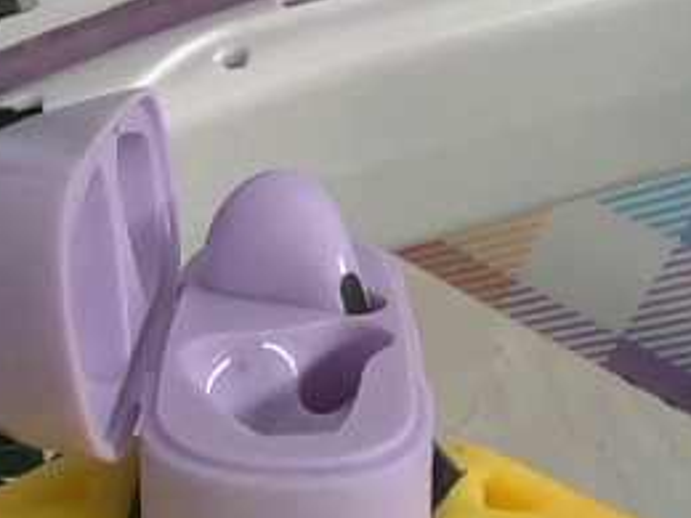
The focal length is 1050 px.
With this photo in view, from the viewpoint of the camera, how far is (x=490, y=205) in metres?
0.20

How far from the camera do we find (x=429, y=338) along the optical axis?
693 millimetres

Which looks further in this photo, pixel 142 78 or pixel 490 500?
pixel 142 78

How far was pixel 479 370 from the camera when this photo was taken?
2.242 ft

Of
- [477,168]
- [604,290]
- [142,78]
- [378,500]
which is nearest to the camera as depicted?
[378,500]

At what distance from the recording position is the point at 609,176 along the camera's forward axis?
208 mm

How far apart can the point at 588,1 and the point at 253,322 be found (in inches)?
4.91

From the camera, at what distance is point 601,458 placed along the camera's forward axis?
0.66 m

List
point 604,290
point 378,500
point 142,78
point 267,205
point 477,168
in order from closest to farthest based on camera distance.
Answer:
point 378,500 < point 267,205 < point 142,78 < point 477,168 < point 604,290

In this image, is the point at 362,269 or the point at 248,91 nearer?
the point at 362,269

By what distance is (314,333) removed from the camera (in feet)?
0.26

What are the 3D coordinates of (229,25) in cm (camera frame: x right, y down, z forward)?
(-2.0, -4.1, 18.1)

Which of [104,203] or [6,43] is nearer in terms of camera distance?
[104,203]

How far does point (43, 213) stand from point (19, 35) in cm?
14.0

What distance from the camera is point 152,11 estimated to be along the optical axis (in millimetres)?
180

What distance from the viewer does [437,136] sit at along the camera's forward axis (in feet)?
0.62

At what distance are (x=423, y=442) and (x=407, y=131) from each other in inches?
4.86

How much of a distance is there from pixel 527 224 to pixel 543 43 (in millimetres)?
617

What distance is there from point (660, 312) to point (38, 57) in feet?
2.22

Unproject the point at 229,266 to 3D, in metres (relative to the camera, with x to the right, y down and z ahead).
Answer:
(-0.010, 0.001, 0.086)

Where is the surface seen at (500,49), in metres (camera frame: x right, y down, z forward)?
(0.027, -0.037, 0.182)

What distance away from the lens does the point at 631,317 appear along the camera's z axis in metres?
0.80
